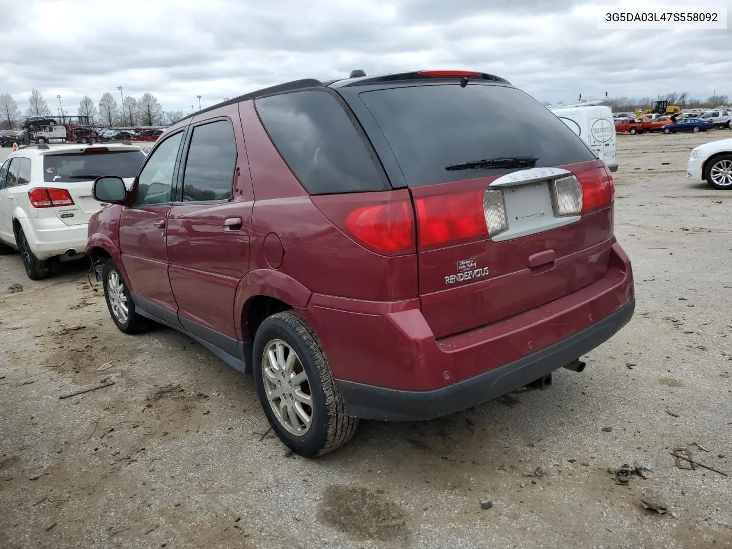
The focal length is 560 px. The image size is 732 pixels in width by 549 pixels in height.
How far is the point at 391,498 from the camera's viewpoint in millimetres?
2561

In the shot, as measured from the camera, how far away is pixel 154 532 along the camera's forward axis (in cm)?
244

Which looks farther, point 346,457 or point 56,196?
point 56,196

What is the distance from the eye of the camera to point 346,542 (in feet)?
7.54

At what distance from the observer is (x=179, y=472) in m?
2.88

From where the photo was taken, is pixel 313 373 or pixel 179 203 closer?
pixel 313 373

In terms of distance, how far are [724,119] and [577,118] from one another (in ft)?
132

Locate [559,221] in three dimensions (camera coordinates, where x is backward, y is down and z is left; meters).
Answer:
(-2.69, -0.25, -0.93)

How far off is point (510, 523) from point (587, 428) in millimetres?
943

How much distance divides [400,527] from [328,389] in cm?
66

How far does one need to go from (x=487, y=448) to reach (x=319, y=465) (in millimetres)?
869

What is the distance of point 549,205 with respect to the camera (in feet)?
8.77

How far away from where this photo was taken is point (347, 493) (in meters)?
2.62

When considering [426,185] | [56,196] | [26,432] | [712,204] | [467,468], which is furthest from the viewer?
[712,204]

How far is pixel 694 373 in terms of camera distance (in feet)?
11.8

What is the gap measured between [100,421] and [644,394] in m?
3.33

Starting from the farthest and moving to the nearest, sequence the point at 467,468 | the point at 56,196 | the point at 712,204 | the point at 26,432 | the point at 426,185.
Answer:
the point at 712,204 → the point at 56,196 → the point at 26,432 → the point at 467,468 → the point at 426,185

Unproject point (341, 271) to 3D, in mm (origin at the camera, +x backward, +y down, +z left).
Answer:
(-2377, -11, 105)

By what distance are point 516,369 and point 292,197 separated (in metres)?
1.28

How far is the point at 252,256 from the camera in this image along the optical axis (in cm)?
288

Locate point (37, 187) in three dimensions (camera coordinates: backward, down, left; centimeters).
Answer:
(-699, -108, 409)

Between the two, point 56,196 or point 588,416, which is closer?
point 588,416

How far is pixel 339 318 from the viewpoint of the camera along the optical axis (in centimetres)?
242
